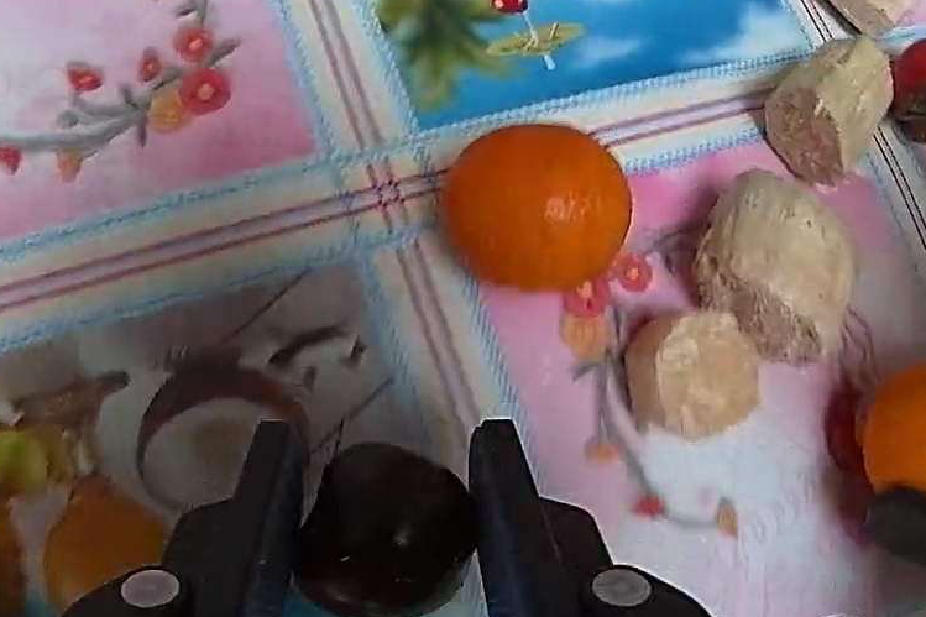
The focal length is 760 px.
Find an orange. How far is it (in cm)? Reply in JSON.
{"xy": [533, 202], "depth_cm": 13.4}
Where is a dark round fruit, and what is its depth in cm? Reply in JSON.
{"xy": [390, 531], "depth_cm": 10.2}
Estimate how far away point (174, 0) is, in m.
0.172
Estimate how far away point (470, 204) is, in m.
0.140
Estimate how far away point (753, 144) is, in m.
0.178
